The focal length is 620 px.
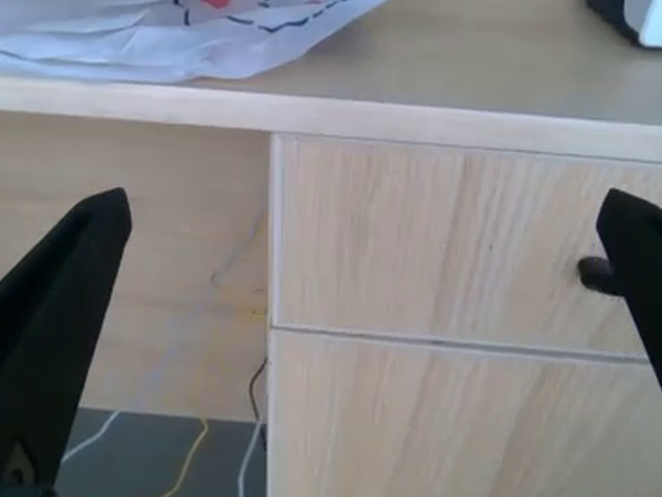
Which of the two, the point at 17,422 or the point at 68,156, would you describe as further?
the point at 68,156

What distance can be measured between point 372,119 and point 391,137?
0.012 m

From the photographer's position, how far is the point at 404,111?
0.259 meters

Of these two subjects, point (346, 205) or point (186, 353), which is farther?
point (186, 353)

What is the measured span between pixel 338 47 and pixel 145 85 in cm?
9.9

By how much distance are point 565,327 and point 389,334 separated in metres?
0.095

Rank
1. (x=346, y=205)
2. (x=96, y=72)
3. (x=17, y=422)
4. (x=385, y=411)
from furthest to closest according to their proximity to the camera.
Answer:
1. (x=385, y=411)
2. (x=346, y=205)
3. (x=96, y=72)
4. (x=17, y=422)

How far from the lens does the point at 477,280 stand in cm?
31.6

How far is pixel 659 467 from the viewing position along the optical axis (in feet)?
1.298

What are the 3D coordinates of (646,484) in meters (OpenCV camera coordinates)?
(0.207, 0.156, 0.408)

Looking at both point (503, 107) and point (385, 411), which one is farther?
point (385, 411)

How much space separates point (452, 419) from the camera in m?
0.388

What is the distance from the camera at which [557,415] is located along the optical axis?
1.226 ft

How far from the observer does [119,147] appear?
2.602ft

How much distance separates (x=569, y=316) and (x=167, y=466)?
91.3cm

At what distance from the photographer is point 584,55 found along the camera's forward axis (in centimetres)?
31.2

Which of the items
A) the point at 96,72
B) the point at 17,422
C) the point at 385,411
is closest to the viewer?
the point at 17,422

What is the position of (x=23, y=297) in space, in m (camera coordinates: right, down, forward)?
(-0.049, 0.008, 0.096)

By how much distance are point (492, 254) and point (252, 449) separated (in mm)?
883

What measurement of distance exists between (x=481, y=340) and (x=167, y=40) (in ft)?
0.736

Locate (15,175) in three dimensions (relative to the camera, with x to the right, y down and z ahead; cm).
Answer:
(-43.7, -10.1, 82.8)

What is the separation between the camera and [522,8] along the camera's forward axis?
366 mm

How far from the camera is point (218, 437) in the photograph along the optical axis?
3.590 feet
